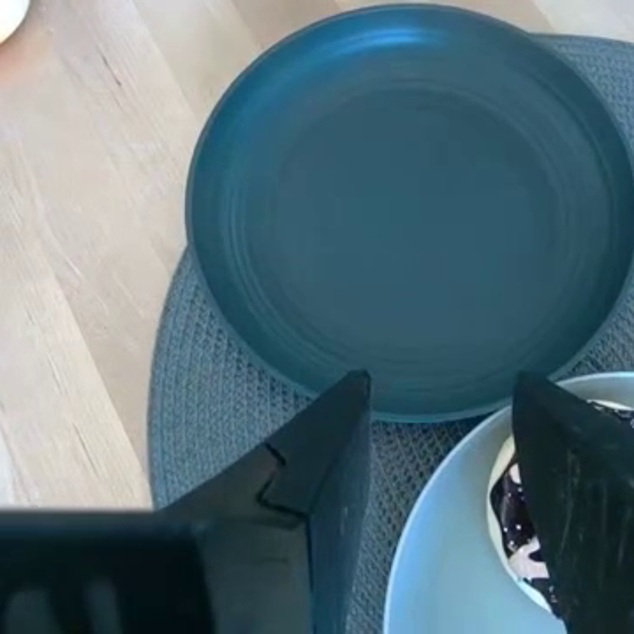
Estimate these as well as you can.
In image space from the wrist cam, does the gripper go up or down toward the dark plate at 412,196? up
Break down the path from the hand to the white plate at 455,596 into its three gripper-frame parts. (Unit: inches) 0.6 inches to the right / 4.9 inches down / 2.9 inches forward
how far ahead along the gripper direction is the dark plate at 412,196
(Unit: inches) 7.0 inches
